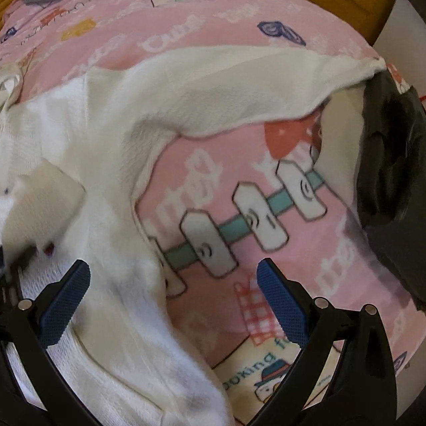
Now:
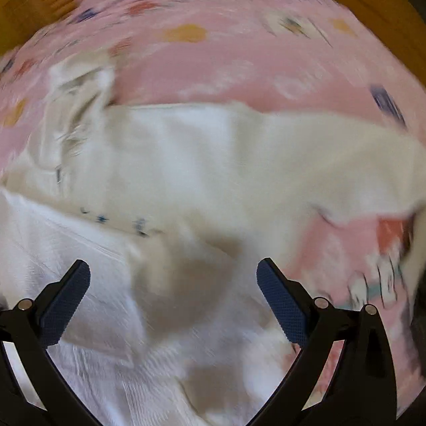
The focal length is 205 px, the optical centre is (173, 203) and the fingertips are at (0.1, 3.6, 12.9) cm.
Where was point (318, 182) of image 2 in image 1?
[169, 105]
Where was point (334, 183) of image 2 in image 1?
[189, 102]
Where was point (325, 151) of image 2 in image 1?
[180, 79]
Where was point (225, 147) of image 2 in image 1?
[83, 106]
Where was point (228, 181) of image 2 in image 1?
[83, 131]
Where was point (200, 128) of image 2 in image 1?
[67, 98]
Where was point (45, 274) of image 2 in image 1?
out of view
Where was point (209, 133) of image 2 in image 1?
[73, 100]
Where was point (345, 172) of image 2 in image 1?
[204, 89]
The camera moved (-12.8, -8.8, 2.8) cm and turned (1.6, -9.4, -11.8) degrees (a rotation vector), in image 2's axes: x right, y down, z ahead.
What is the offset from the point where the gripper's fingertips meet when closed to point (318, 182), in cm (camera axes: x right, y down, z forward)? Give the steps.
Same point in image 1: (169, 105)
Lens distortion: too large to triangulate
Depth by eye ≈ 21.7 cm
Right of the camera ≈ 18.9 cm
Down from the camera ≈ -2.8 cm
From the fingertips = (right, down, depth) − fingertips = (18.9, -2.8, 21.7) − (0.1, 3.6, 12.9) = (18.8, -6.4, 8.8) cm
Is that point where the fingertips would close? no
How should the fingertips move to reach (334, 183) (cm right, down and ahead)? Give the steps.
Same point in image 1: (189, 102)
Lens distortion: too large to triangulate
Depth by eye ≈ 21.0 cm
Right of the camera ≈ 21.4 cm
Down from the camera ≈ -2.6 cm
From the fingertips = (right, down, depth) − fingertips = (21.4, -2.6, 21.0) − (0.1, 3.6, 12.9) = (21.3, -6.2, 8.1) cm
Is that point where the fingertips would close? no
